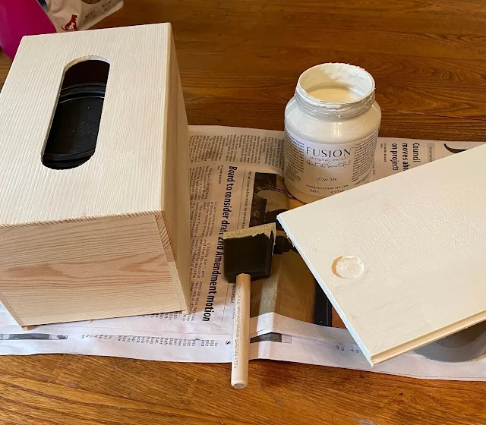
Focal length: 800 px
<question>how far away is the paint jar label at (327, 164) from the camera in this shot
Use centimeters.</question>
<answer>approximately 71.6 cm</answer>
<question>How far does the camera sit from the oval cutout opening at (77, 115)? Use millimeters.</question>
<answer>approximately 678 mm</answer>
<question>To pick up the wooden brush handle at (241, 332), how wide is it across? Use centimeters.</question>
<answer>approximately 1.2 cm</answer>
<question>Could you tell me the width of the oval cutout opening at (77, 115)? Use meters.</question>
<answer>approximately 0.039 m</answer>
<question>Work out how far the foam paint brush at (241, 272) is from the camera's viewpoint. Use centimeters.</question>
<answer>approximately 67.8 cm</answer>
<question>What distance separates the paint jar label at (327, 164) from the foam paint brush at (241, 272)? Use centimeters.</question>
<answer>approximately 12.8 cm</answer>
